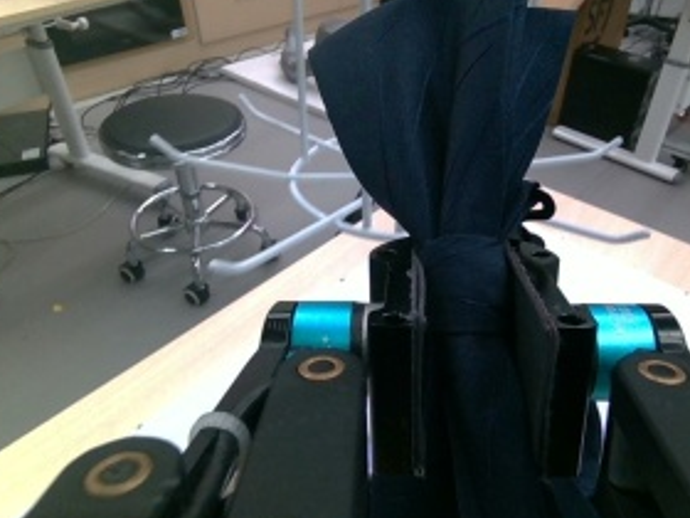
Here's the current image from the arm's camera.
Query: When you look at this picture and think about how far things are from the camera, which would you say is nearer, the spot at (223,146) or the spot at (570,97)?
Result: The spot at (223,146)
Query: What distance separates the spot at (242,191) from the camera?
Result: 1.82 m
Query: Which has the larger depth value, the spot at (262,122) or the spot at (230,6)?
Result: The spot at (230,6)
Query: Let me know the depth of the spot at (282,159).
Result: 2.00 m
